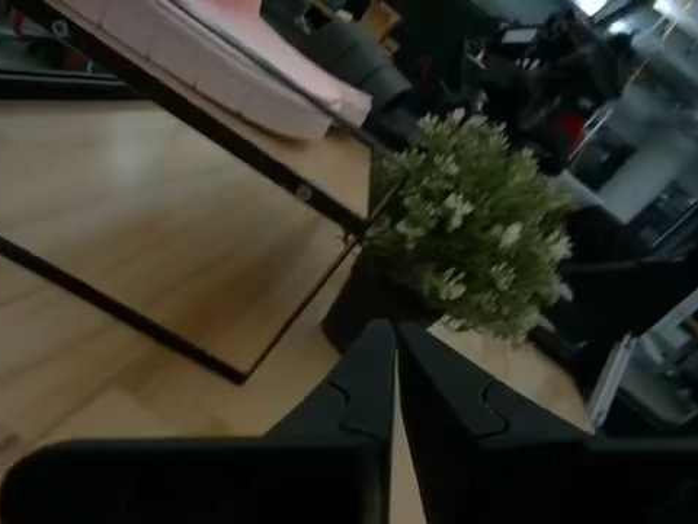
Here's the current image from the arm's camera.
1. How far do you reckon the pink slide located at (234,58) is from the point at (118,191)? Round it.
23 cm.
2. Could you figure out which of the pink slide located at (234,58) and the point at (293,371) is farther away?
The point at (293,371).
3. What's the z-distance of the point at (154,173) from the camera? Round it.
46 cm.
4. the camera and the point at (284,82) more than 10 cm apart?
Yep.
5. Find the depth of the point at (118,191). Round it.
40 cm.
